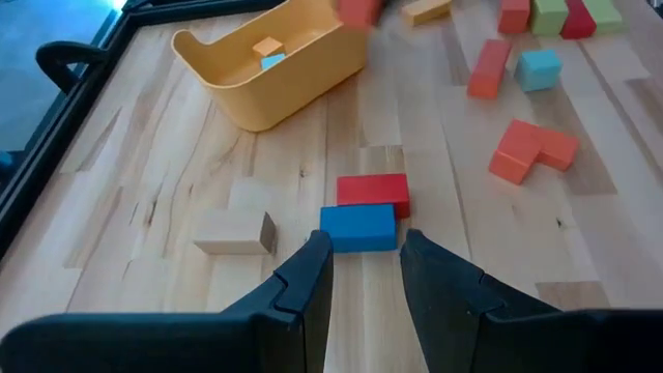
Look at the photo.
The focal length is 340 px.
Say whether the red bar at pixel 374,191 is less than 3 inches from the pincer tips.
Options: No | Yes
No

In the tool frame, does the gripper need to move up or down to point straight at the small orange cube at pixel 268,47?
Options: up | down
up

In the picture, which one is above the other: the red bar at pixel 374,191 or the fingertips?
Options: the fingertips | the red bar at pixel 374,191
the red bar at pixel 374,191

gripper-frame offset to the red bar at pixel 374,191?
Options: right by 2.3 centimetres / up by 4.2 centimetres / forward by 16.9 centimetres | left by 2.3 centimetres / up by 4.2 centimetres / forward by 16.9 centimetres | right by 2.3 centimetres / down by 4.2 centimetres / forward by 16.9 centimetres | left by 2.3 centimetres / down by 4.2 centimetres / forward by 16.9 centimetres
right by 2.3 centimetres / down by 4.2 centimetres / forward by 16.9 centimetres

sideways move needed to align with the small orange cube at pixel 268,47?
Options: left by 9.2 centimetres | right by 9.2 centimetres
left by 9.2 centimetres

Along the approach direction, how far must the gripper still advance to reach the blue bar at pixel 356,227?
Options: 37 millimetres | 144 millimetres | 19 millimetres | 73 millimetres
144 millimetres

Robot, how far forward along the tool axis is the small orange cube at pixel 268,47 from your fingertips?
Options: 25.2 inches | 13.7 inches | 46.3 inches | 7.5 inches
13.7 inches

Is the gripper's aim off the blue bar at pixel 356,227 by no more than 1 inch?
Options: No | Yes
No

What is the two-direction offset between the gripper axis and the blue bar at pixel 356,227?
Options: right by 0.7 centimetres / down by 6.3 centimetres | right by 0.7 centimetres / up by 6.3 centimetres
right by 0.7 centimetres / down by 6.3 centimetres

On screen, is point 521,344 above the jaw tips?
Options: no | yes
no

